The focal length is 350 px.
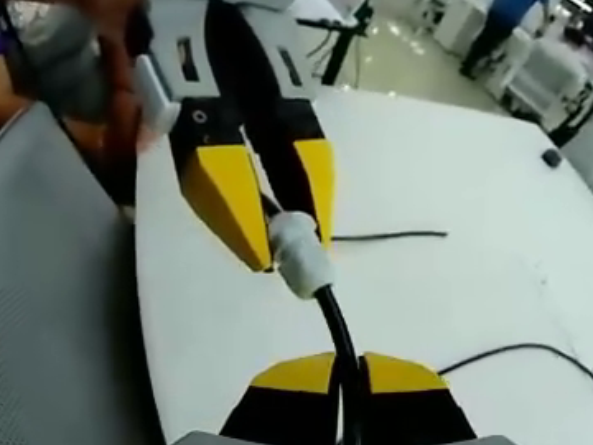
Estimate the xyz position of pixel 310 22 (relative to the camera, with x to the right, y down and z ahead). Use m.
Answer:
(0.017, -0.338, 0.521)

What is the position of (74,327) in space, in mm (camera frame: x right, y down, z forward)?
(-206, 101, 264)

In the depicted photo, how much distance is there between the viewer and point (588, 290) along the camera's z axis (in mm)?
513

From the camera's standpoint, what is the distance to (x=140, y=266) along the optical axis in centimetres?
34.1

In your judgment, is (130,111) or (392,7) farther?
(392,7)

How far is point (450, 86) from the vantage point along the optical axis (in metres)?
2.873

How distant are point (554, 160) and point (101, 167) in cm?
109.1

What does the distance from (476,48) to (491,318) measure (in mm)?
3559

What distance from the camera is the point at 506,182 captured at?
65.8 centimetres

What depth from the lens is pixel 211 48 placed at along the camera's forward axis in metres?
0.148

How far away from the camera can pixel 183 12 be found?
133mm

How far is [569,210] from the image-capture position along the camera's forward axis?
2.251 ft

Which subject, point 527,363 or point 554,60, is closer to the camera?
point 527,363

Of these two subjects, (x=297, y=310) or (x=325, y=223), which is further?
(x=297, y=310)

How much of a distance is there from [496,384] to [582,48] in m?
3.136

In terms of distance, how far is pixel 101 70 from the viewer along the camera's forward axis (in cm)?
61.6

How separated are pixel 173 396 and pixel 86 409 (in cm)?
8.6
